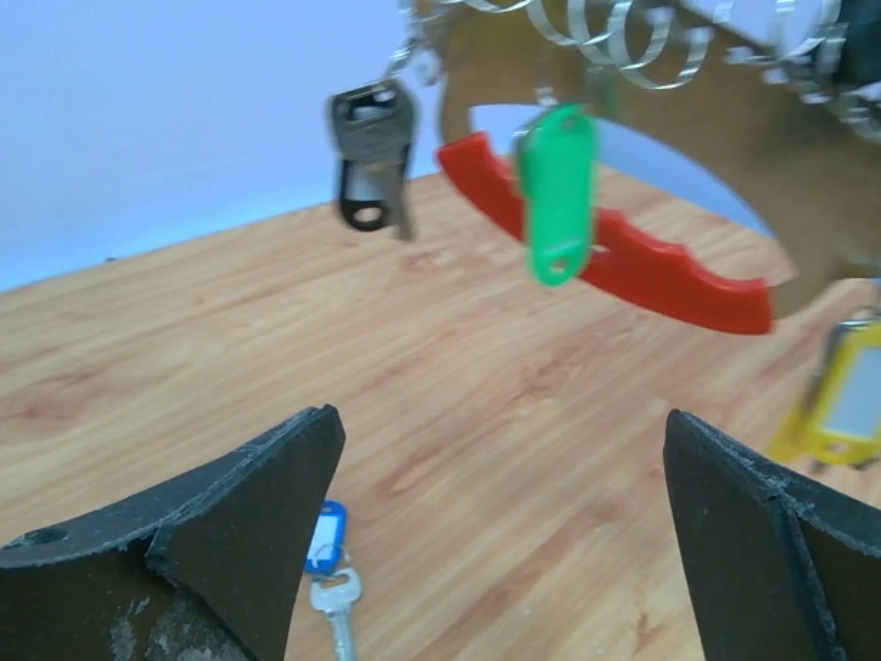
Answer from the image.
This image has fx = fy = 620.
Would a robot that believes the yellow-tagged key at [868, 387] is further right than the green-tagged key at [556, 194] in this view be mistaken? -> no
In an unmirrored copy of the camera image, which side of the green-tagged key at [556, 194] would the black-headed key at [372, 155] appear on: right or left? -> left
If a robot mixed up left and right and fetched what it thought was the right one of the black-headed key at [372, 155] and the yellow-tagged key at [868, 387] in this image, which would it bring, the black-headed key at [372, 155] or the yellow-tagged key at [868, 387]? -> the black-headed key
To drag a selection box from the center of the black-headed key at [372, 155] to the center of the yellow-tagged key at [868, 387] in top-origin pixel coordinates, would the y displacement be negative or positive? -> positive
